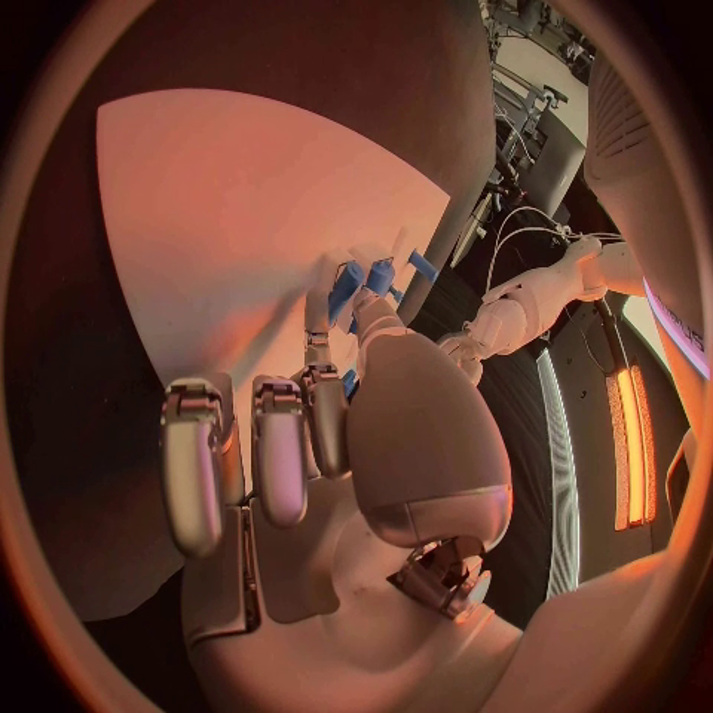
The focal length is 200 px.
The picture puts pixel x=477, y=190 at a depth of 430 mm.
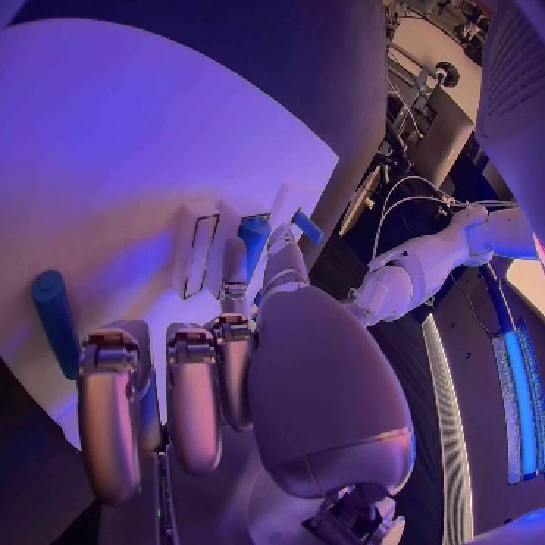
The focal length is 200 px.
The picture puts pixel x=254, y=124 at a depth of 115 mm.
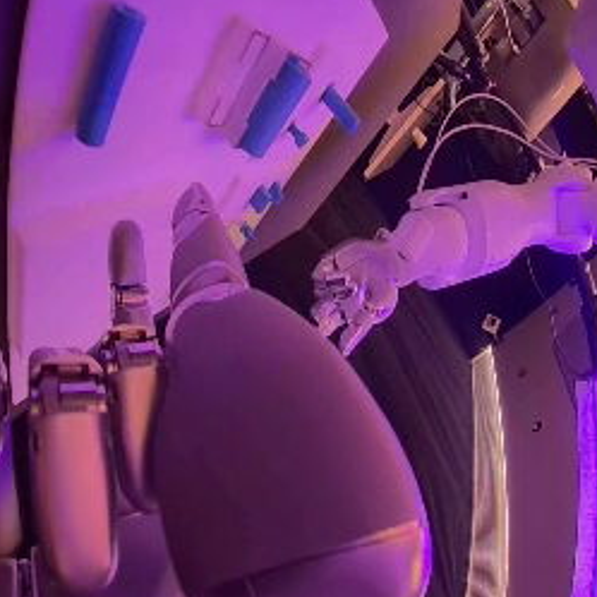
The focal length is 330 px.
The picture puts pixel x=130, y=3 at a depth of 95 mm.
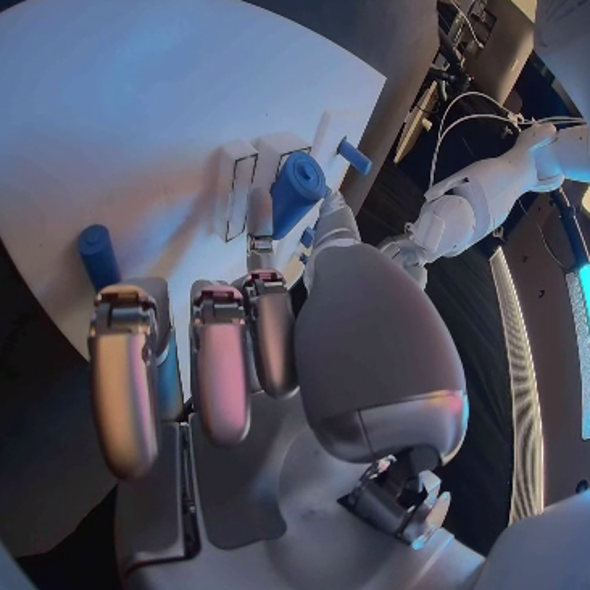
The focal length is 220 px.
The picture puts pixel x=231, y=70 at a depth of 77 mm.
